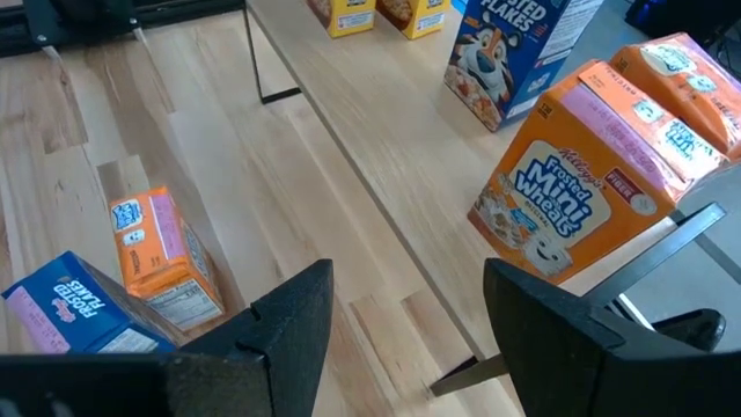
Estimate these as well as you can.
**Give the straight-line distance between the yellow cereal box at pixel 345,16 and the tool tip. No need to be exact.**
about 30 cm

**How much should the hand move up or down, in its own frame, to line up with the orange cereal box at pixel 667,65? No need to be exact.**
up: 6 cm

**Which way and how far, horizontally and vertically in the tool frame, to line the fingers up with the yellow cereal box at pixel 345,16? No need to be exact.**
left: 4 cm; up: 10 cm

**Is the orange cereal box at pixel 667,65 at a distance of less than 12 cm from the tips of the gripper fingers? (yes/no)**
no

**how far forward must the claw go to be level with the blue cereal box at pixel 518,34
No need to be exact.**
about 18 cm

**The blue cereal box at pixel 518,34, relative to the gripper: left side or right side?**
right

